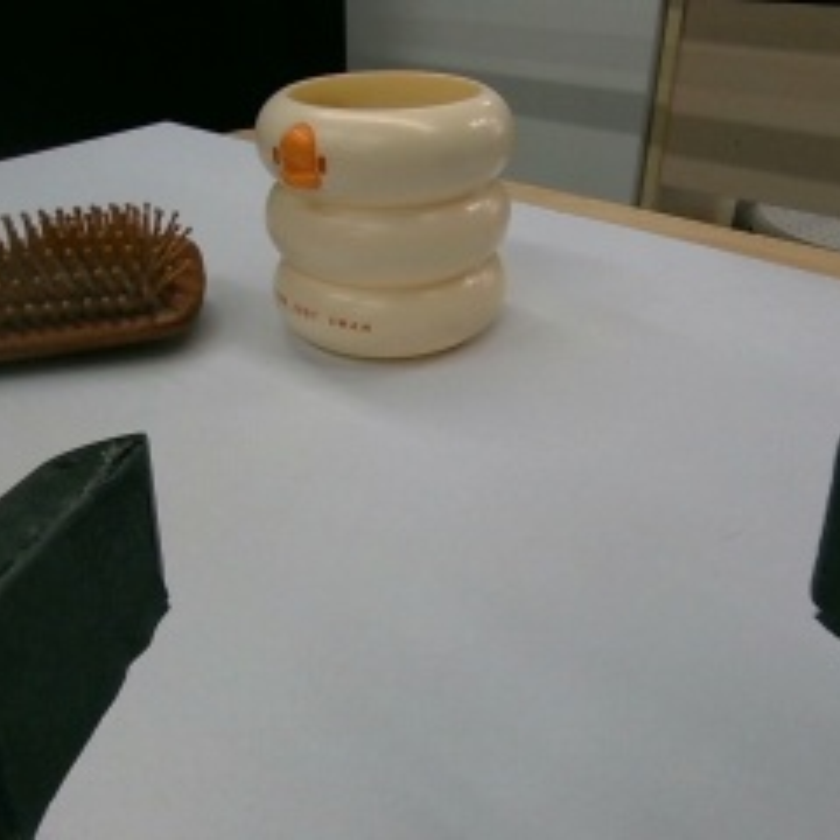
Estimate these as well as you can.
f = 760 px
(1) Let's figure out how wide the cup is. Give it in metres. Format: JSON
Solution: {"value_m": 0.098}
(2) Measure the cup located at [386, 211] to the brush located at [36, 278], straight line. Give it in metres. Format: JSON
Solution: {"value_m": 0.158}
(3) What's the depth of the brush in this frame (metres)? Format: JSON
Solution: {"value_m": 0.324}
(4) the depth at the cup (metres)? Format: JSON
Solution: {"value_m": 0.284}
